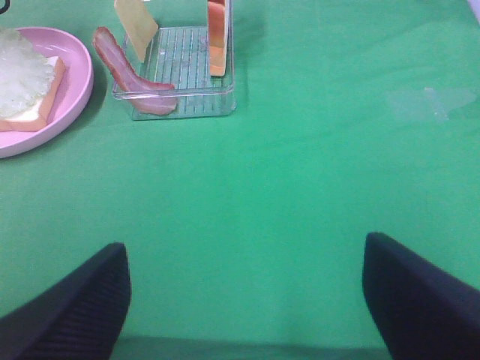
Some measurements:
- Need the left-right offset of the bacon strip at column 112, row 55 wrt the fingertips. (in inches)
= 4.9 to the left
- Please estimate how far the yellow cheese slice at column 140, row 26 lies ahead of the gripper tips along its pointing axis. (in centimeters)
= 41.2
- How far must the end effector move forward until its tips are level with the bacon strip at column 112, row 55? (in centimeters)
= 31.0
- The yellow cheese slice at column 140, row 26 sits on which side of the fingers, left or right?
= left
